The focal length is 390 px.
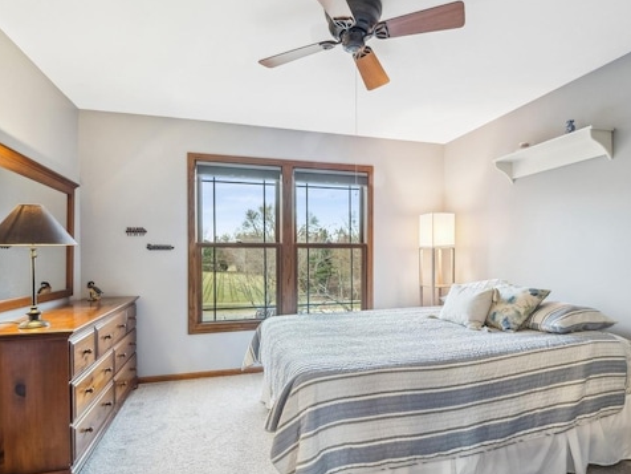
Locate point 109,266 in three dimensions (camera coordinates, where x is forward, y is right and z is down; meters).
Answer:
(3.83, -1.96, 0.29)

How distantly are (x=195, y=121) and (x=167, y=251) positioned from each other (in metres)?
1.34

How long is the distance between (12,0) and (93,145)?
1.67m

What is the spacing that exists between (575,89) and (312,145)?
2484 millimetres

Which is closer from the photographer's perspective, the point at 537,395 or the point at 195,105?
the point at 537,395

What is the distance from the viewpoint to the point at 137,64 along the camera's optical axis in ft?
9.78

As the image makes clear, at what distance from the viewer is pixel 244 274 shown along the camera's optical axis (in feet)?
13.8

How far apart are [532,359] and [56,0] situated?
10.6 ft

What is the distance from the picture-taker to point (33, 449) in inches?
80.8

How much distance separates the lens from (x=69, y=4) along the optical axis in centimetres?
235

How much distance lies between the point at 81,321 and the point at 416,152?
3.86 meters

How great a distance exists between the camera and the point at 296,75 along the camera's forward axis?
10.1ft

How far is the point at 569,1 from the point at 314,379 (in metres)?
2.41

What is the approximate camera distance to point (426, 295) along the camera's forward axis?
4645 millimetres

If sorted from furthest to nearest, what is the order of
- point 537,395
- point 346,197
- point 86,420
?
point 346,197 > point 86,420 > point 537,395

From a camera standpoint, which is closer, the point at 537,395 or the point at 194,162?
the point at 537,395

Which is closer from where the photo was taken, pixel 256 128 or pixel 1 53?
pixel 1 53

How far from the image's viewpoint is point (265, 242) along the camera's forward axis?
14.0 ft

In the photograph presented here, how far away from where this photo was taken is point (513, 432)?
6.13ft

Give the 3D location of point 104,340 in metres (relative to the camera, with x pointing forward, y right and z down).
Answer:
(2.74, -1.46, 0.73)

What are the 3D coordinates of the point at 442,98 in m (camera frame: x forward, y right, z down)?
(3.47, 1.12, -1.20)

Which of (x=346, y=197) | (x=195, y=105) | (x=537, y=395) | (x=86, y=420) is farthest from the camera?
(x=346, y=197)

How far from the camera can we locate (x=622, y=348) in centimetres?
219
